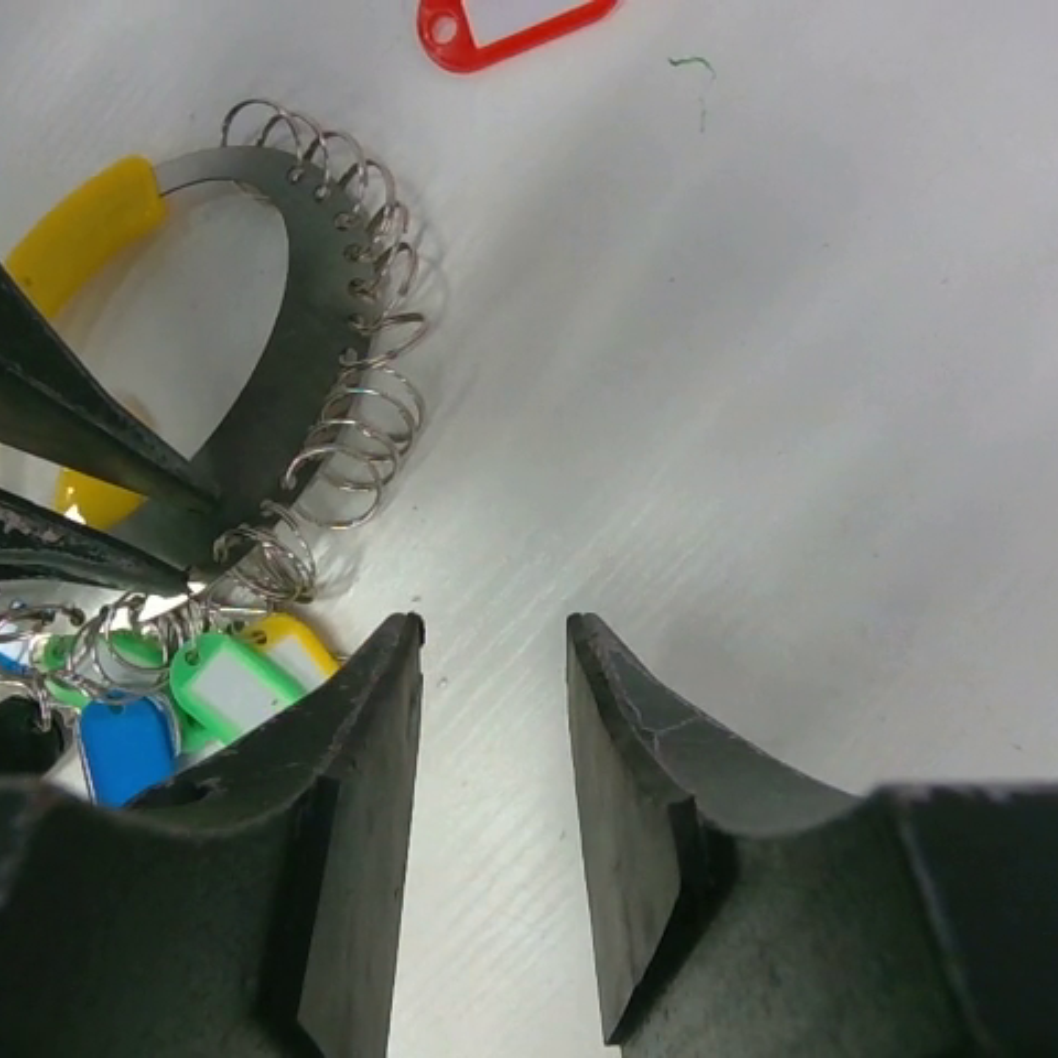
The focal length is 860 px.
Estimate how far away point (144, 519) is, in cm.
21.0
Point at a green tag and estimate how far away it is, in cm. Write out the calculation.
Location: (228, 684)
Edge pixels: (201, 724), (257, 653)
Apparent size = sqrt((257 - 201)**2 + (724 - 653)**2) = 90 px
Actual size ~ 2.3 cm
Distance from the camera = focal length * actual size / apparent size = 860 * 2.3 / 90 = 22.0 cm
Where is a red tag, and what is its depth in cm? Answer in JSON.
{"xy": [468, 34], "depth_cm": 19.3}
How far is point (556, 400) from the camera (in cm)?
19.6
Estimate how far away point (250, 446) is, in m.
0.205
